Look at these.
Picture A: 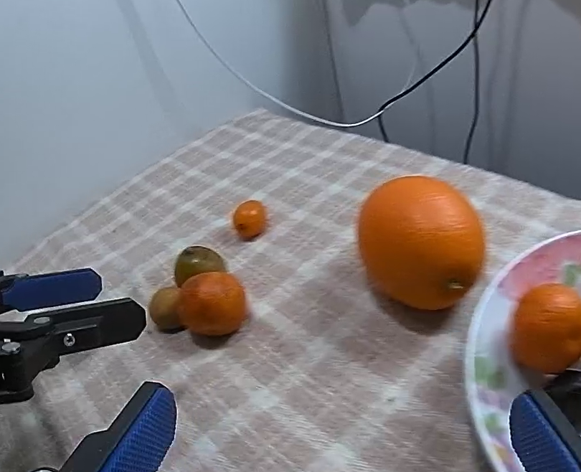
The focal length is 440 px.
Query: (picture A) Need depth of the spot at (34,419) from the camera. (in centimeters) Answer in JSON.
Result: {"result_cm": 21.5}
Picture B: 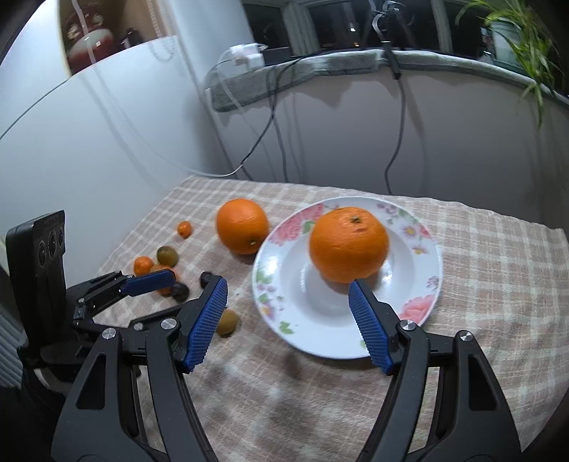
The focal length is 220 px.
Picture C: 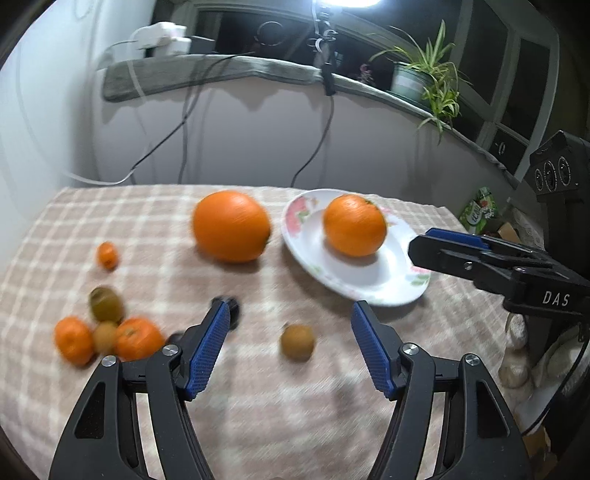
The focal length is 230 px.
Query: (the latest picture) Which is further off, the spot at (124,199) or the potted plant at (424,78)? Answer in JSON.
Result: {"result": "potted plant at (424,78)"}
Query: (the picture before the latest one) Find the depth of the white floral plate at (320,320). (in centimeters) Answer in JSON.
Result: {"result_cm": 18.0}
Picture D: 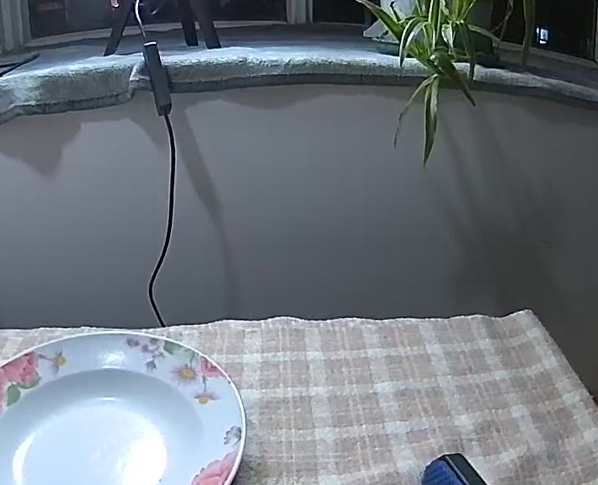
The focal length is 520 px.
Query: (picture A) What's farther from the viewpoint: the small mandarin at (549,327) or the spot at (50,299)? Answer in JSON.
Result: {"result": "spot at (50,299)"}
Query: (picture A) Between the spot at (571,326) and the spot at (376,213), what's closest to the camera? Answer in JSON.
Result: {"result": "spot at (571,326)"}
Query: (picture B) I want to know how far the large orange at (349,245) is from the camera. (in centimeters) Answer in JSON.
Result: {"result_cm": 16.9}
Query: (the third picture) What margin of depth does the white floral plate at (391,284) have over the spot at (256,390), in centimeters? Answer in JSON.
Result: {"result_cm": 8.8}
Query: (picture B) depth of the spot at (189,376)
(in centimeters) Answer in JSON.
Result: {"result_cm": 16.5}
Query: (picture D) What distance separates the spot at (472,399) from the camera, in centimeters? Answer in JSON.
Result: {"result_cm": 33.9}
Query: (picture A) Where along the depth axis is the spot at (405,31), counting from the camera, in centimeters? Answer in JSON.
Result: {"result_cm": 47.3}
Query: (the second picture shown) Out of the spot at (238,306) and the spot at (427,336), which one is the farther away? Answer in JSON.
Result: {"result": "spot at (238,306)"}
